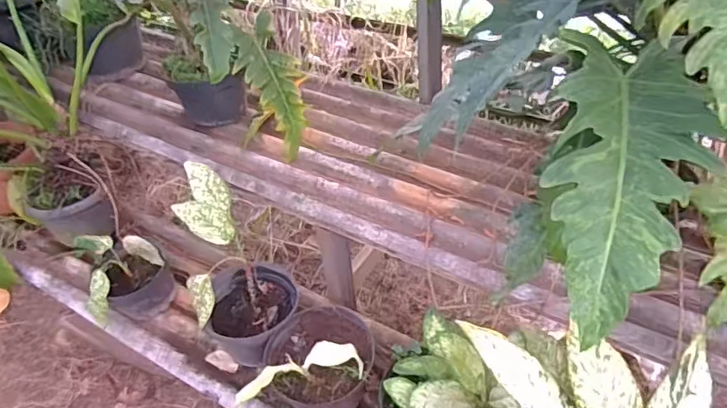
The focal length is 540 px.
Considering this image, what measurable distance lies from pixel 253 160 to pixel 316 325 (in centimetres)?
45.5

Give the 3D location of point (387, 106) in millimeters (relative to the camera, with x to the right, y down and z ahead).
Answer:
(67, -279, 1536)

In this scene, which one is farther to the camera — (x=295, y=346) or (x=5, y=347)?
(x=5, y=347)

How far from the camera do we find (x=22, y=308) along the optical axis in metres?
2.056

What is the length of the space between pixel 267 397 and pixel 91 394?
0.890m

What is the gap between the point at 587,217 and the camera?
0.621m

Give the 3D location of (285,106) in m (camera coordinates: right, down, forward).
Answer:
(-0.187, -0.233, 1.287)

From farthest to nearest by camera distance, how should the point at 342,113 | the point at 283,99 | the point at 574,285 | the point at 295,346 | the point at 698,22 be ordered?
the point at 342,113, the point at 283,99, the point at 295,346, the point at 574,285, the point at 698,22

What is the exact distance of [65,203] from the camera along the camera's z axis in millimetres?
1460

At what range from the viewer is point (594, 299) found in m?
0.615

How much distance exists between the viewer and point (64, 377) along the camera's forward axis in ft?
5.910

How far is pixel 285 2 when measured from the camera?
2154 mm

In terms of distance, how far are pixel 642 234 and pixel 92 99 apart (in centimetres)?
155.8

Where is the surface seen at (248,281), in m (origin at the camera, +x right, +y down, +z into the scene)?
(-0.262, 0.177, 1.229)

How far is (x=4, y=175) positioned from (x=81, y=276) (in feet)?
1.336

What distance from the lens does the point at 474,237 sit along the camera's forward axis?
1121 millimetres

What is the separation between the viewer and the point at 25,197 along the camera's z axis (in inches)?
58.68

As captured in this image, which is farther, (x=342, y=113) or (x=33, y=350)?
(x=33, y=350)

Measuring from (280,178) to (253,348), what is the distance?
40.2 cm

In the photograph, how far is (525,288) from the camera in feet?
3.316

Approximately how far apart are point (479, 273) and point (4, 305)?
1875mm

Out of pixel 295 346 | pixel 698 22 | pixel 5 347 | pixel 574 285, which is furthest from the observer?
pixel 5 347
